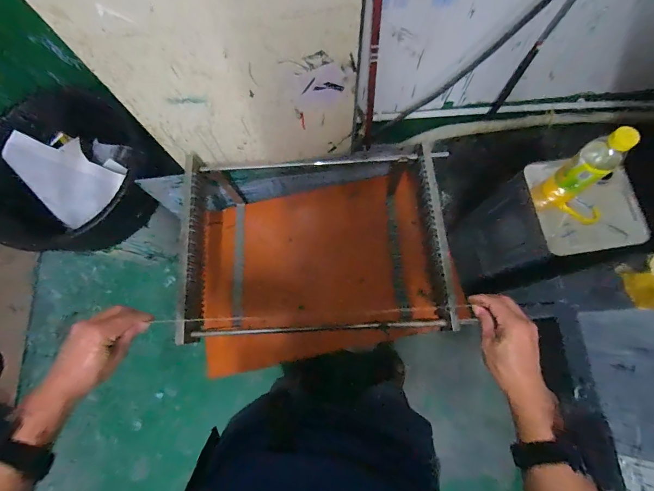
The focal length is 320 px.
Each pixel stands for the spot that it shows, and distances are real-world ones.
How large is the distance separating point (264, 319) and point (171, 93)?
0.58m

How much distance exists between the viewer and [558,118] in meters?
1.33

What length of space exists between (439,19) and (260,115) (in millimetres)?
676

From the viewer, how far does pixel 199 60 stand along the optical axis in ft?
1.73

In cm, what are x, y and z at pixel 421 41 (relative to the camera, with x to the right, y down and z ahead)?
(30.0, -65.0, 102.4)

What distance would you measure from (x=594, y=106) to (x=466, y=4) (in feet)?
2.53

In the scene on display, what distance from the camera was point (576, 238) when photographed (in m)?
0.75

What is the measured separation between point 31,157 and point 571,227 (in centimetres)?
160.0

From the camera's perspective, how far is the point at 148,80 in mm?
566

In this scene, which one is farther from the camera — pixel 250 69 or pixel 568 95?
pixel 568 95

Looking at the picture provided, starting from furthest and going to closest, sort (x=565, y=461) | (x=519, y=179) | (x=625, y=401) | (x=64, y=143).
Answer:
(x=64, y=143) > (x=519, y=179) > (x=625, y=401) > (x=565, y=461)

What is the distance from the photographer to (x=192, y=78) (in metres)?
0.56

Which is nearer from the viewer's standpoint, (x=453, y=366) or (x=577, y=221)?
(x=577, y=221)

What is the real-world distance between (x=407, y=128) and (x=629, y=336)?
1.03 metres

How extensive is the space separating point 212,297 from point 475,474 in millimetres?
1055

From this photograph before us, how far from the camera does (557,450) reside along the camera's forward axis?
343 mm

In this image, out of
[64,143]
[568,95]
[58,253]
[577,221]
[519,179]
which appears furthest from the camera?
[58,253]

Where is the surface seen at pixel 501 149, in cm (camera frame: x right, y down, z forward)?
(78.0, -42.7, 144.0)

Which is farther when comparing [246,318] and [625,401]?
[246,318]

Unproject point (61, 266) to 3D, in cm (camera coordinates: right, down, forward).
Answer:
(-115.6, 9.1, 140.4)

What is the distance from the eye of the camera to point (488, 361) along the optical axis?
42.6 cm

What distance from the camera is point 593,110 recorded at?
129.5 cm

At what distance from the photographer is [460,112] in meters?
1.32
